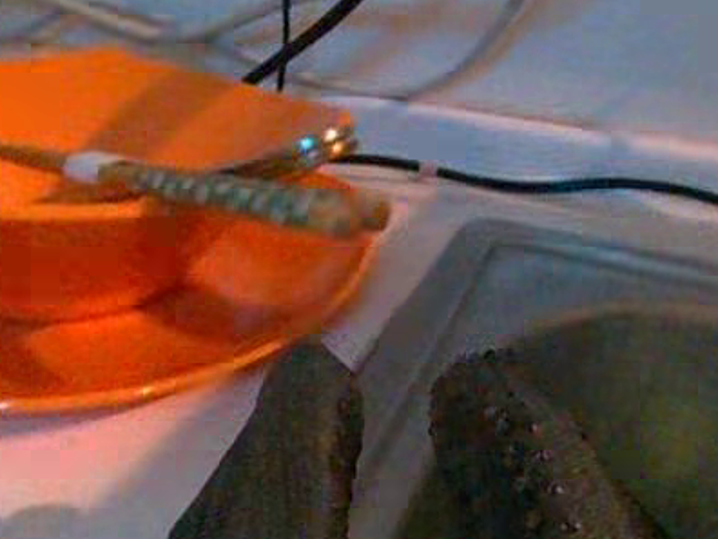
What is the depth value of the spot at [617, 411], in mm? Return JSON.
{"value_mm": 296}
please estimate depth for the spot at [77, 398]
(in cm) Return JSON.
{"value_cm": 18}
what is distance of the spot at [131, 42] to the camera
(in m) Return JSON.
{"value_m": 0.45}
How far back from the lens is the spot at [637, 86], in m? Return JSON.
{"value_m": 0.37}
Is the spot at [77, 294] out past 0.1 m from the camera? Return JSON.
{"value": true}
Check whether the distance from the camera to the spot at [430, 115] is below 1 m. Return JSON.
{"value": true}
